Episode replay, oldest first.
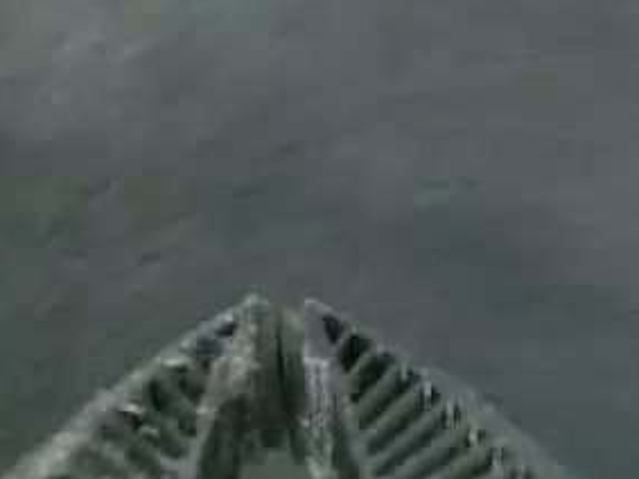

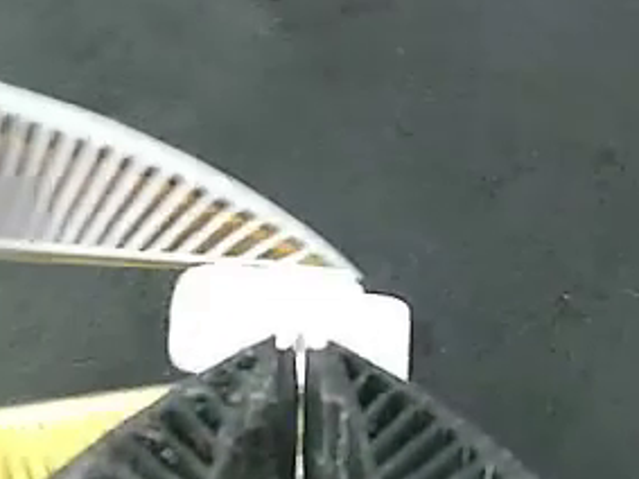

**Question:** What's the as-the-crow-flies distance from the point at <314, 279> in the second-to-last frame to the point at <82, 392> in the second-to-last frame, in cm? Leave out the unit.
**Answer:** 4

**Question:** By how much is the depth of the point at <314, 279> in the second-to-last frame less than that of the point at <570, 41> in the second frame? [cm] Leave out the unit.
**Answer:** 16

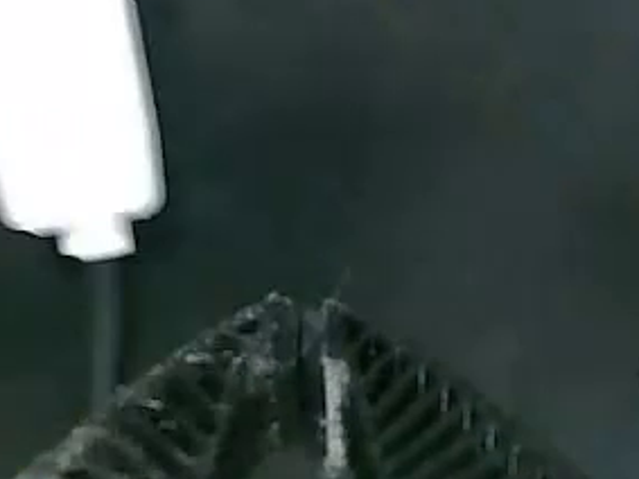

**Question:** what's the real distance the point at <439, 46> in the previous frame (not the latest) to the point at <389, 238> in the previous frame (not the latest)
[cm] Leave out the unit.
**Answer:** 7

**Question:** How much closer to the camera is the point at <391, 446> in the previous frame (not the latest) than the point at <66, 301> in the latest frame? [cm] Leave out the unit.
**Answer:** 12

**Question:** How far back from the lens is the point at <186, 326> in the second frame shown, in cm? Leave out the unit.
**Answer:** 14

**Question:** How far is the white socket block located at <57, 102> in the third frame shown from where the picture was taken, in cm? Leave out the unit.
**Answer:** 20

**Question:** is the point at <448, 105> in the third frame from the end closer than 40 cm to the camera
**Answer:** yes

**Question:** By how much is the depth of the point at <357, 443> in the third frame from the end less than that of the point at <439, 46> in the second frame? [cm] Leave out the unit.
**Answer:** 21

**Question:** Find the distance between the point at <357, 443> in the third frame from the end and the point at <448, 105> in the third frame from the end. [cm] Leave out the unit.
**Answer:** 8

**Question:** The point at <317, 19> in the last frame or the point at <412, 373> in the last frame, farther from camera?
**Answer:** point at <317, 19> in the last frame

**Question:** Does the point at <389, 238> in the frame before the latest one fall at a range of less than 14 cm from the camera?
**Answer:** no

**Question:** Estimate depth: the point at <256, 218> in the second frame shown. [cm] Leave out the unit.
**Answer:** 15

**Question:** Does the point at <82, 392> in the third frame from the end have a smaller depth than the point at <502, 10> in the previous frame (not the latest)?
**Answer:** yes

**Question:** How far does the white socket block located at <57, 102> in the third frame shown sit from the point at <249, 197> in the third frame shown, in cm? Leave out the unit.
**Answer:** 5

